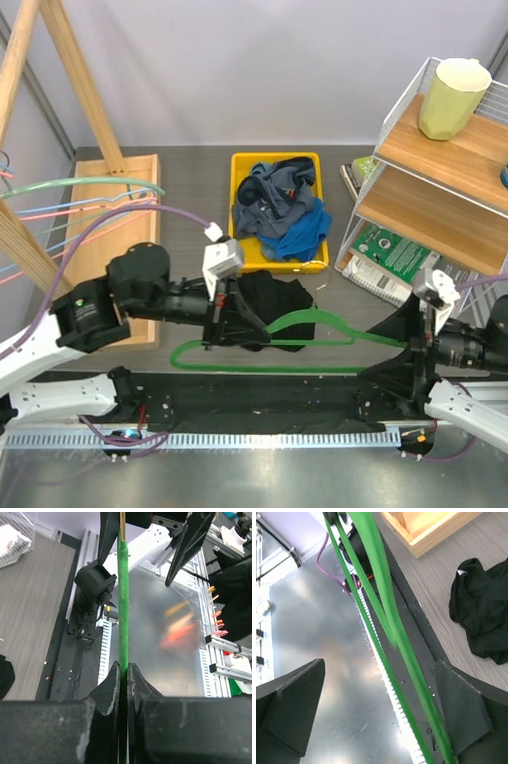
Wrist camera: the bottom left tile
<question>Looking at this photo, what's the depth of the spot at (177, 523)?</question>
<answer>The camera is 25.7 centimetres from the spot at (177, 523).</answer>
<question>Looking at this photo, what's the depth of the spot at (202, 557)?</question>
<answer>The camera is 103.2 centimetres from the spot at (202, 557).</answer>
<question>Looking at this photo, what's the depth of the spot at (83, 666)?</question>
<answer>The camera is 50.3 centimetres from the spot at (83, 666).</answer>
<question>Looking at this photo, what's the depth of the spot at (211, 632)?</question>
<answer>The camera is 80.2 centimetres from the spot at (211, 632).</answer>
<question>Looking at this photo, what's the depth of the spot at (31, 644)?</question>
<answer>The camera is 46.8 centimetres from the spot at (31, 644).</answer>
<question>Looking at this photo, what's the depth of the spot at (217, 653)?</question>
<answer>The camera is 76.3 centimetres from the spot at (217, 653).</answer>
